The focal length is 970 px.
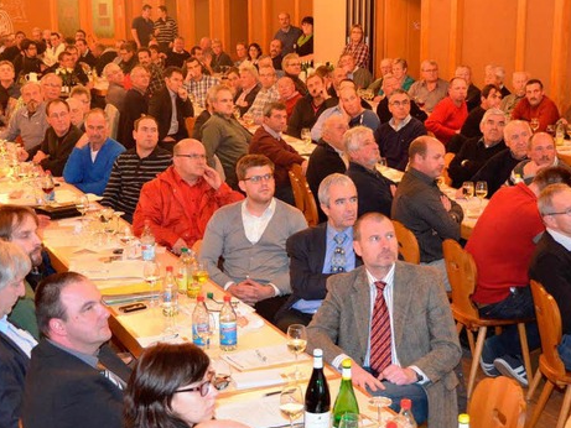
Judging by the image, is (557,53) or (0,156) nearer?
(0,156)

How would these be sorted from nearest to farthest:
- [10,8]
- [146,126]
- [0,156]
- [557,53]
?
[146,126]
[0,156]
[557,53]
[10,8]

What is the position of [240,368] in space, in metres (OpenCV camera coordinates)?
(-0.18, 0.62, 3.87)

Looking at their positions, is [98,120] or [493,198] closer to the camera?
[493,198]

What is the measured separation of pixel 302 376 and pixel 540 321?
5.34 ft

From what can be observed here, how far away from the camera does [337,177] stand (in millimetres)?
5038

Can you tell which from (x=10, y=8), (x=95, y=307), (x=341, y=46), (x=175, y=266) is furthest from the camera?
(x=10, y=8)

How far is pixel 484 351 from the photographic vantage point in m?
6.03

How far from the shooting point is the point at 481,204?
714cm

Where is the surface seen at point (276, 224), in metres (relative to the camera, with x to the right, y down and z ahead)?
(-0.05, 0.06, 5.61)

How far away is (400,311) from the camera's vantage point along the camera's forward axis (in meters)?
4.23

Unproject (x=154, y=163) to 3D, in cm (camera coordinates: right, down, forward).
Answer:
(-98, -37, 719)

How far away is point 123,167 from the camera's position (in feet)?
23.7

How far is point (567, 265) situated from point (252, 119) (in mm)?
6730

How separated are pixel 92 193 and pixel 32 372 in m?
4.54

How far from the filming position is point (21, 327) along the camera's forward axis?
174 inches

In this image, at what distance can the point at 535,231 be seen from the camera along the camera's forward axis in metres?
5.68

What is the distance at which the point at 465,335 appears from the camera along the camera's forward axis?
6.73 metres

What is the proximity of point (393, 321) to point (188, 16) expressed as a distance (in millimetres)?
19160

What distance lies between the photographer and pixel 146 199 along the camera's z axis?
640 centimetres

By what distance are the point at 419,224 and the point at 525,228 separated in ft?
2.45

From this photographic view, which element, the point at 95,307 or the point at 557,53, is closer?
the point at 95,307

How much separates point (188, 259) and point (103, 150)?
2.79 meters
